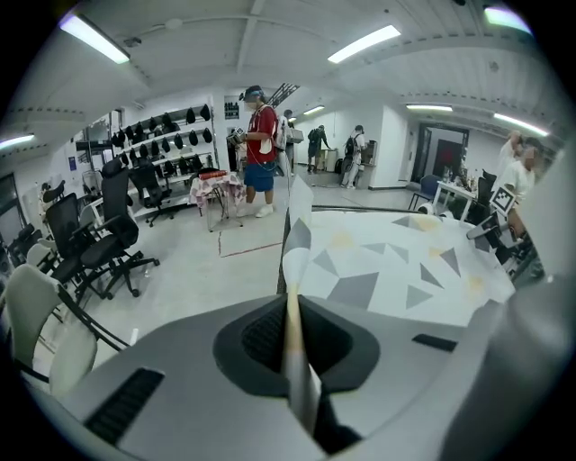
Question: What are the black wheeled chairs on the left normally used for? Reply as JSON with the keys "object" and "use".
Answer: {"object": "office chair", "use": "sitting at a desk or table"}

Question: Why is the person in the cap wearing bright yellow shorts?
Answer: The shorts that person is wearing are blue, not yellow.

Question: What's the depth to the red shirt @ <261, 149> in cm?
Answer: 139

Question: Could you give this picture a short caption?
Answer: Gripper's view of a busy workroom

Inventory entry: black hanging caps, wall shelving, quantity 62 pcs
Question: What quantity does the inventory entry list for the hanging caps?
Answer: 62 pcs

